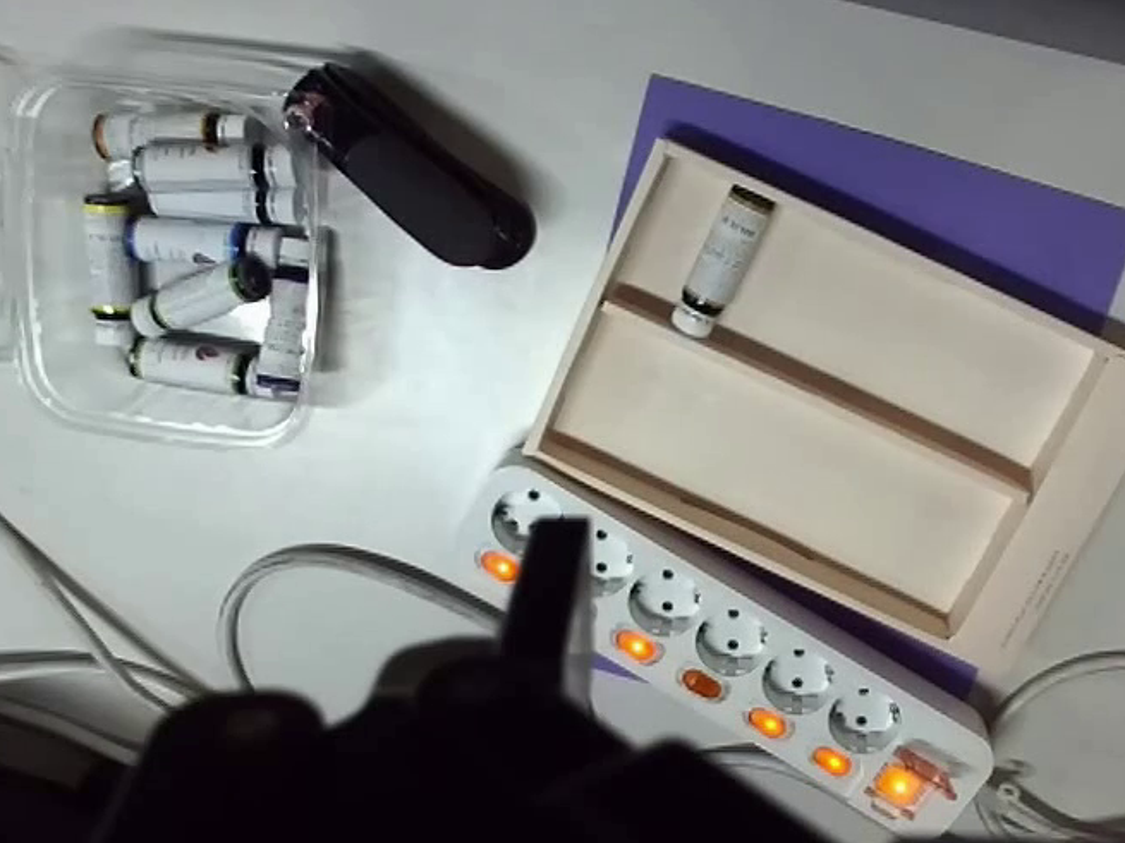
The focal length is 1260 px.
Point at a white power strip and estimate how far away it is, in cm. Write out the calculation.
Location: (729, 651)
Opposite edges: (474, 504), (977, 791)
Size in the image = sqrt((977 - 474)^2 + (791 - 504)^2) = 579 px
Actual size: about 31.0 cm
Distance = focal length * actual size / size in the image = 1260 * 31.0 / 579 = 67.5 cm
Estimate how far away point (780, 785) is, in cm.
73.1
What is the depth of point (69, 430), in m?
0.705
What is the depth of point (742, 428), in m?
0.672
